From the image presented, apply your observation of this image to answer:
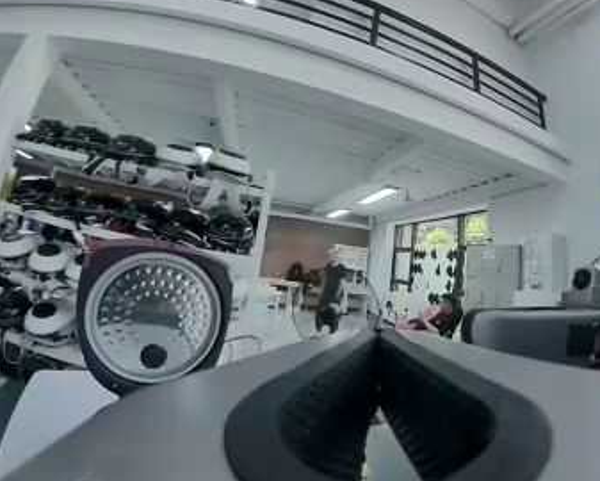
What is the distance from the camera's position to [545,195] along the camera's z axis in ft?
7.954

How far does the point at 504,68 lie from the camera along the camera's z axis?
7.690 ft

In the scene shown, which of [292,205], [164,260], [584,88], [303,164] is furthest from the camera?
[292,205]

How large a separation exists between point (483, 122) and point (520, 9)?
2.459 meters

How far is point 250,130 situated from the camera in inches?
129.50

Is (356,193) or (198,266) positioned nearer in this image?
(198,266)

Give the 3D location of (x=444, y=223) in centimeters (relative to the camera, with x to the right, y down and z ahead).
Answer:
(288.1, -28.4, 489.6)

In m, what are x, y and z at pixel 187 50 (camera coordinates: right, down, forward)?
(-0.816, -1.208, 1.541)

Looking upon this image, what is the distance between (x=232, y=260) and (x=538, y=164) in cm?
313.2

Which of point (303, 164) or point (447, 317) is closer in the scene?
point (447, 317)

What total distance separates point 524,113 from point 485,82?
74.3cm

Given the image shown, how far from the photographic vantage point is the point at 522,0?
6.362 feet

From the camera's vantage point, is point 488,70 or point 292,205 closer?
point 488,70

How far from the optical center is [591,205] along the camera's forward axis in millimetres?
1829

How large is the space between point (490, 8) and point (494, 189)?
107.42 inches

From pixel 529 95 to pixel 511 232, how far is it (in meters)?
1.917

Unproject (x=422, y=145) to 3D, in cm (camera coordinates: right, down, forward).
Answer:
(119.9, -94.4, 236.0)

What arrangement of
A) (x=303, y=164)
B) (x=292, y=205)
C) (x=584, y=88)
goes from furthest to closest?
(x=292, y=205) > (x=303, y=164) > (x=584, y=88)

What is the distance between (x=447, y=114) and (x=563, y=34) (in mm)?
2694

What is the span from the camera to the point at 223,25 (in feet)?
5.088

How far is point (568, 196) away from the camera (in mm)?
2105

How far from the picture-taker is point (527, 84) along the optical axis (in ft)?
7.078

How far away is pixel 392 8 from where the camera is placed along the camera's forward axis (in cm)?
214.6
